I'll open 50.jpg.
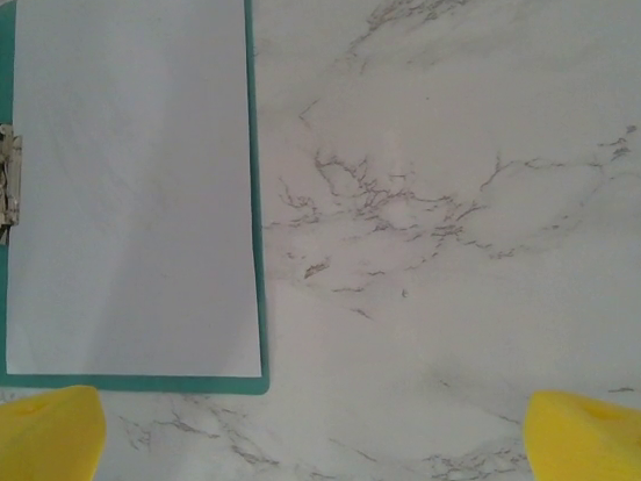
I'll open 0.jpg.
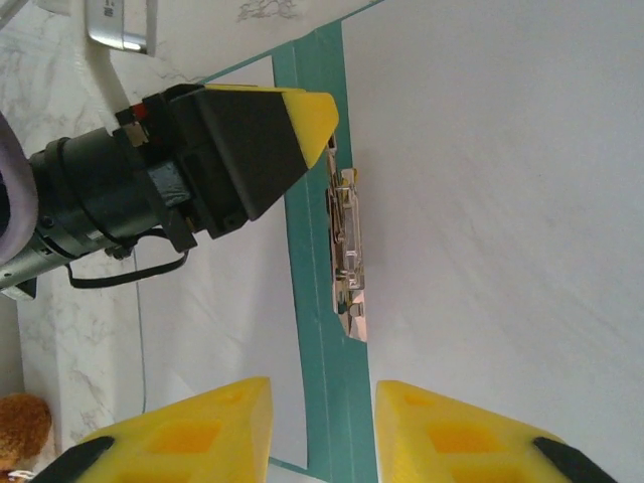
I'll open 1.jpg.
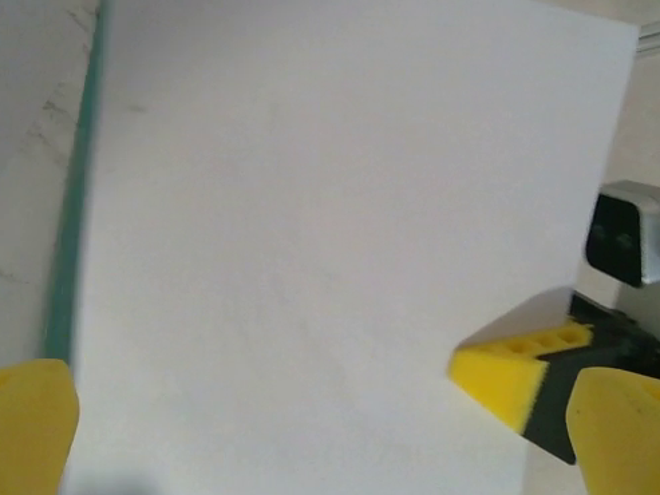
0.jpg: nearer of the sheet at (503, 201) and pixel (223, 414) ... Pixel (223, 414).
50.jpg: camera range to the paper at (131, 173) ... 29.9 centimeters.
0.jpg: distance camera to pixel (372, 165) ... 24.1 centimeters.
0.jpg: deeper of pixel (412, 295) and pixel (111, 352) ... Pixel (111, 352).
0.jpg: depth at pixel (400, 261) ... 23.4 centimeters.
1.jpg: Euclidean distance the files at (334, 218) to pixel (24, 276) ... 16.2 centimeters.
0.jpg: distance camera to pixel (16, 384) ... 64.3 centimeters.
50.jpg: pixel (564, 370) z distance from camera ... 19.7 centimeters.
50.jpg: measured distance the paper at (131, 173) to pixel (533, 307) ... 25.0 centimeters.
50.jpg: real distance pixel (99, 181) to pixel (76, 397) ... 25.9 centimeters.
